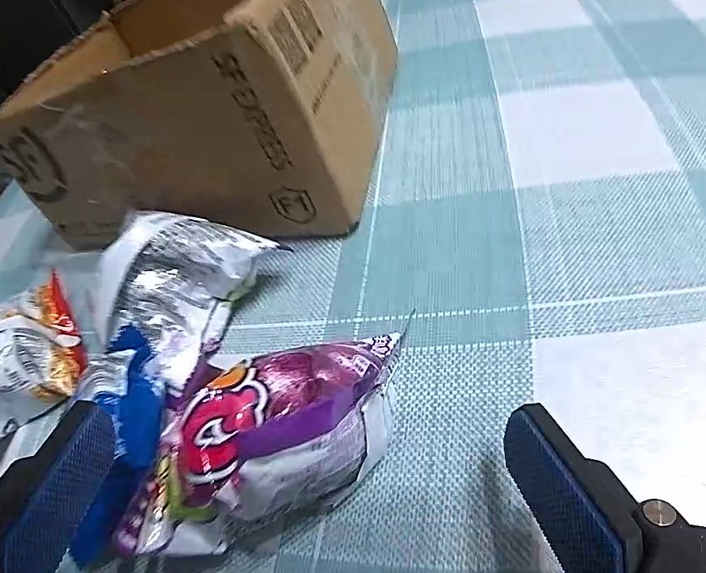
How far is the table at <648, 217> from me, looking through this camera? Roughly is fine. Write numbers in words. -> Eighteen centimetres
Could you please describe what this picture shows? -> Several shiny, crumpled packets lie beside an open brown box on a teal and white checked surface, with two dark gripper fingers at the lower edges.
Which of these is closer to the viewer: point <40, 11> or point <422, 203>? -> Point <422, 203>
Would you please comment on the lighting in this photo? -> The scene is brightly lit, with shiny reflections on the wrappers and a washed-out white patch at the right.
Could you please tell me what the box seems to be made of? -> The box seems to be made of cardboard.
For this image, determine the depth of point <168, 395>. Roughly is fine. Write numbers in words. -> Nineteen centimetres
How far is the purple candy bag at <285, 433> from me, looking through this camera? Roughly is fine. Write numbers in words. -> Eleven centimetres
